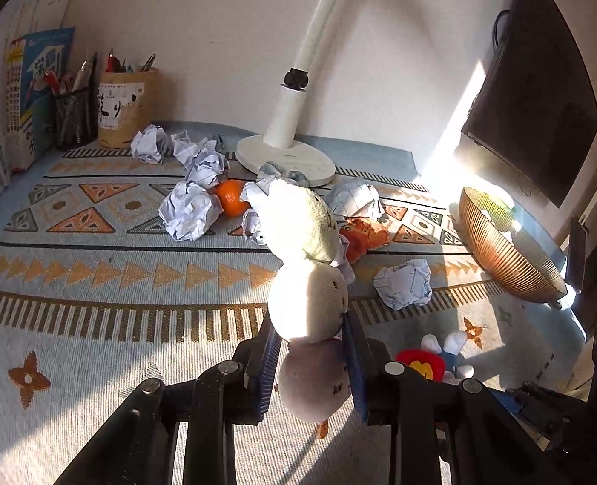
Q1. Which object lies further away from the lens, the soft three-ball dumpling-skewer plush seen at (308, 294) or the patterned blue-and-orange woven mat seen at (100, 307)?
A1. The patterned blue-and-orange woven mat is the more distant one.

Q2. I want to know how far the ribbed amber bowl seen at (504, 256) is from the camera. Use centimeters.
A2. 26.0cm from the camera.

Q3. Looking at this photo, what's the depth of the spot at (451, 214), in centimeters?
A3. 46.7cm from the camera.

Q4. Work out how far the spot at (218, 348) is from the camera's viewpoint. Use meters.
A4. Estimated at 0.157m.

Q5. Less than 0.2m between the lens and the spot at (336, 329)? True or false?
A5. true

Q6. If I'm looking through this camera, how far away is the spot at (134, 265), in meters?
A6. 0.183m.

